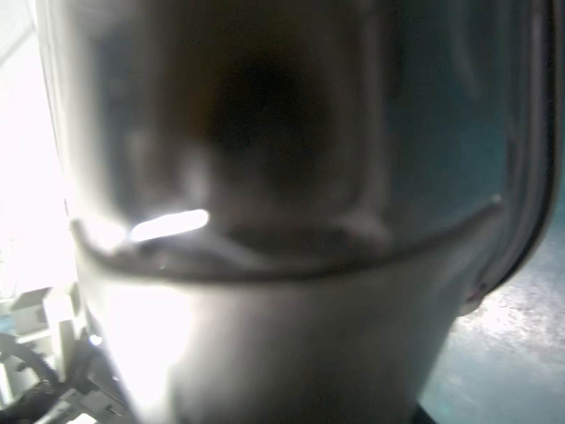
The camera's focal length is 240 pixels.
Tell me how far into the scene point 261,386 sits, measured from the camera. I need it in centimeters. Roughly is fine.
7 centimeters.
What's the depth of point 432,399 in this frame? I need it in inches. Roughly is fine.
10 inches.
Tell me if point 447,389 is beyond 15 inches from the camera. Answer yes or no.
No.
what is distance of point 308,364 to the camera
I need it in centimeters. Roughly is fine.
6 centimeters.
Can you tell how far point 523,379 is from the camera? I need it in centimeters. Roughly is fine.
20 centimeters.
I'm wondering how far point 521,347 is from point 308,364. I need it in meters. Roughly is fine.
0.24 meters.
